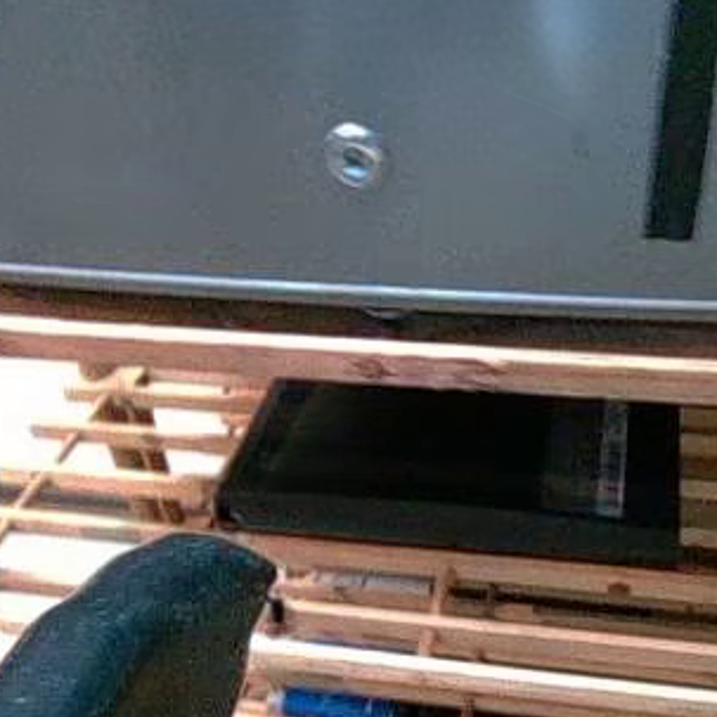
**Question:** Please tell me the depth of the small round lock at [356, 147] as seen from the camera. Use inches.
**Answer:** Roughly 12.5 in from the viewpoint.

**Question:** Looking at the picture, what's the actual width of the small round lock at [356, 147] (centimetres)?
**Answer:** I'd put it at 2.0 cm.

